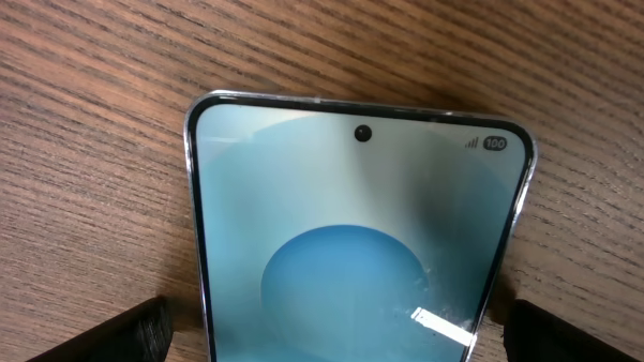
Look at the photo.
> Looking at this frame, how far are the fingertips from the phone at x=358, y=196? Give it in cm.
3.7 cm
